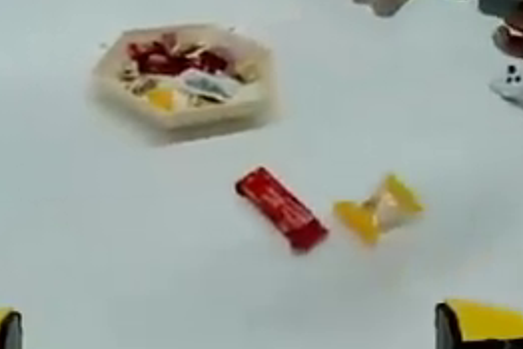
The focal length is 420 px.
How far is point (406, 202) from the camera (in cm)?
34.1
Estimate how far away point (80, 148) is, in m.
0.385
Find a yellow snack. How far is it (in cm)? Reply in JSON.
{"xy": [394, 204], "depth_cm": 33.4}
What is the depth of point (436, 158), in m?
0.419
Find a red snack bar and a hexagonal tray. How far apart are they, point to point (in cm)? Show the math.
Red snack bar: pixel (260, 188), depth ≈ 34.6 cm
Hexagonal tray: pixel (246, 52), depth ≈ 53.1 cm
Difference in the image plane ≈ 13.9 cm
Depth difference = 53.1 - 34.6 = 18.5 cm
Total distance = √(difference in the image plane² + depth difference²) = √(13.9² + 18.5²) = 23.1 cm
